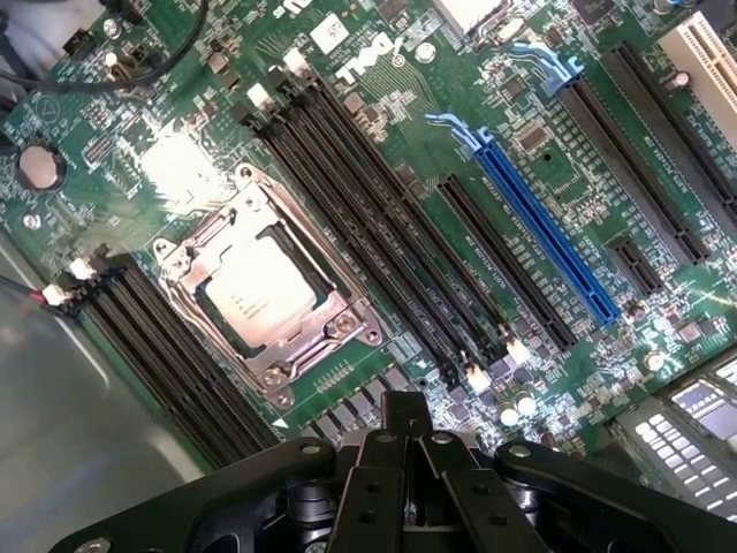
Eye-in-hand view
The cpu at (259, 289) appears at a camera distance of 0.206 m.
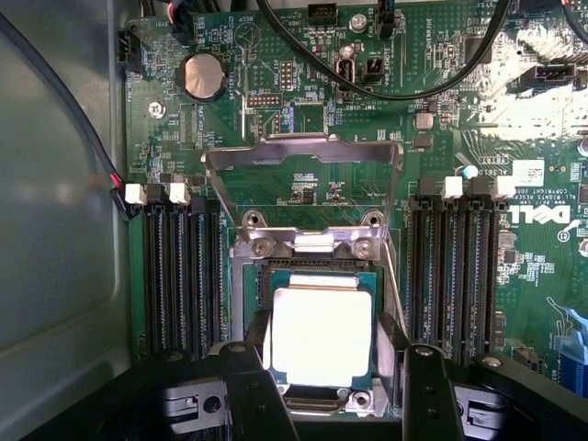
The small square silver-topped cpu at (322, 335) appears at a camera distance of 0.138 m.
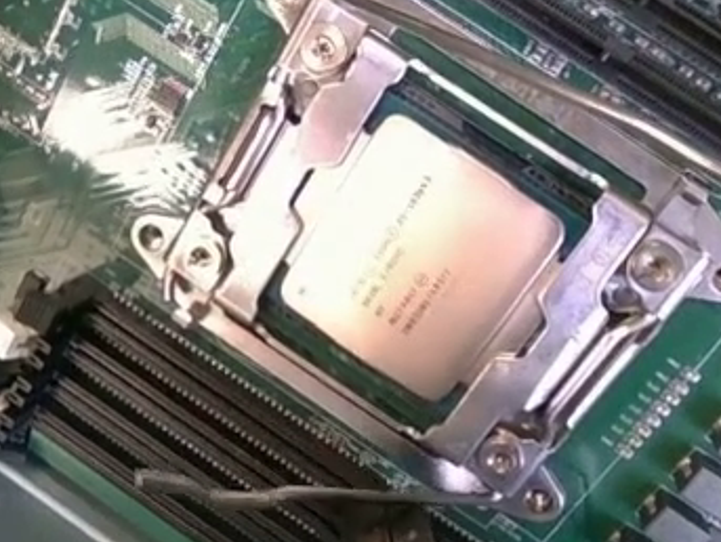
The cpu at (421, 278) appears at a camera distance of 0.152 m.
